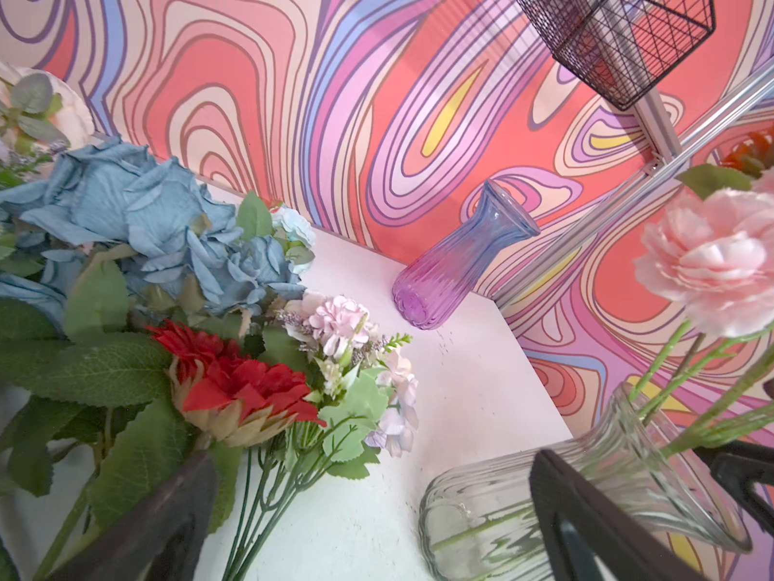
Query: Of the two ends of the x-interval covering the red gerbera and the purple-blue vase, which, left or right, is set by the purple-blue vase?
Result: right
Query: Mirror the photo across its vertical centre line. From the purple-blue vase, which way is the red gerbera now, left or right?
Result: right
